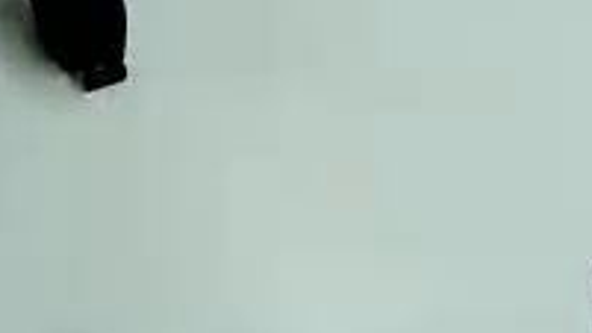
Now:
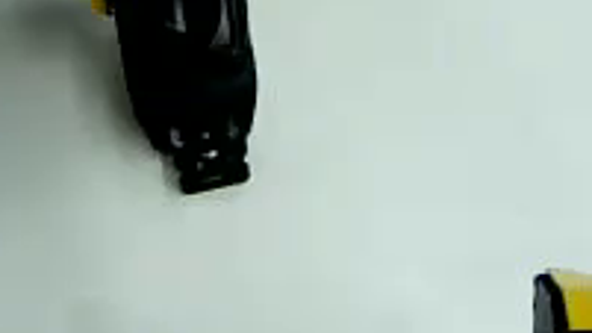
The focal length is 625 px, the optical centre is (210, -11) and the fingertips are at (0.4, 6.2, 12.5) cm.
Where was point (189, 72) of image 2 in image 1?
[82, 16]
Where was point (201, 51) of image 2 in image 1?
out of view
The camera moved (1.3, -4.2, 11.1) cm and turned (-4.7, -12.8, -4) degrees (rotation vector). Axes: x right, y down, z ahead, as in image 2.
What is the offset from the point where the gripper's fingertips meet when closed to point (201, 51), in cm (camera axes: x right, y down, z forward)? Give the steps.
Match in image 1: out of view, so can't triangulate
Depth ≈ 19.0 cm
Right of the camera = (x − centre x) × depth / focal length = (201 − 210) × 19.0 / 625 = -0.3 cm
Down from the camera = (y − centre y) × depth / focal length = (51 − (-11)) × 19.0 / 625 = 1.9 cm
From the fingertips = (right, down, depth) − fingertips = (-0.3, 1.9, 19.0) − (0.4, 6.2, 12.5) = (-0.7, -4.3, 6.5) cm
Between the fingers? no
